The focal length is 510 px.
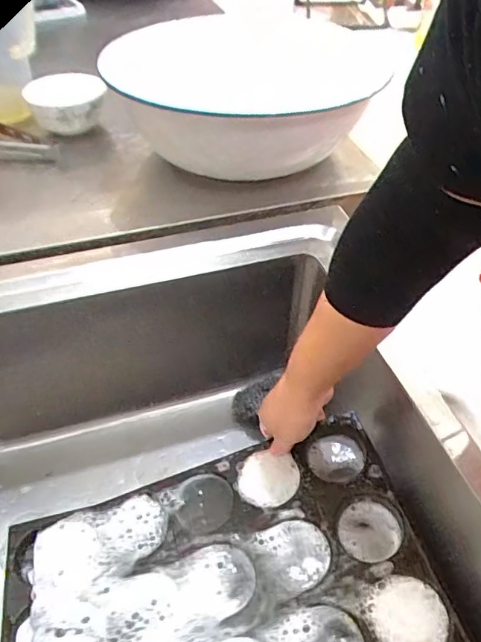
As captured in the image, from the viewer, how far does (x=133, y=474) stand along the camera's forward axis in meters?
0.700

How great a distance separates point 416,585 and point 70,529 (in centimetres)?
37.0

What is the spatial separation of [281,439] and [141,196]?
377 mm

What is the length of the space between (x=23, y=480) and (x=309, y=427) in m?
0.424

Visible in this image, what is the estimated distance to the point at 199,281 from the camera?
2.092ft

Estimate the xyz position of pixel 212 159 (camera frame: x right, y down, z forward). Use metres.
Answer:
(-0.037, -0.214, 0.676)

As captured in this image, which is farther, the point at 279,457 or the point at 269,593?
the point at 279,457

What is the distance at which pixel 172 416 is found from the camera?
2.497 feet

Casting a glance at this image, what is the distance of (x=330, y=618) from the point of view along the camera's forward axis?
0.467 meters

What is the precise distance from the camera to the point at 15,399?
66.5 cm

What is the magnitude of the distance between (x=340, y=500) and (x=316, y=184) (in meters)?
0.430

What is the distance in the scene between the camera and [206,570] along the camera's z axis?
0.516 metres

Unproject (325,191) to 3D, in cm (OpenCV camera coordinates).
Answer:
(12.2, -18.4, 72.4)

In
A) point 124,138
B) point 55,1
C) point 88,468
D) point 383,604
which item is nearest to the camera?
point 383,604

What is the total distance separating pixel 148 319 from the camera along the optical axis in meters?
0.666

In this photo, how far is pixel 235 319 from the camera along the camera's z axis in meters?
0.716

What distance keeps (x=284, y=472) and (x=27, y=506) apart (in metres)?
0.357

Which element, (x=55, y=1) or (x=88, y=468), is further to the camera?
(x=55, y=1)

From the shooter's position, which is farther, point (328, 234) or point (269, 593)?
point (328, 234)

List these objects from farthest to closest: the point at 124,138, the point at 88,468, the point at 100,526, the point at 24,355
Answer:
1. the point at 124,138
2. the point at 88,468
3. the point at 24,355
4. the point at 100,526

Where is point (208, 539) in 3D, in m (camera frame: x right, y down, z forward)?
(-0.034, 0.232, 0.539)

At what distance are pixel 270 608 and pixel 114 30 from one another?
50.30 inches

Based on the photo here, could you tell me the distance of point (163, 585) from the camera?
1.690 ft
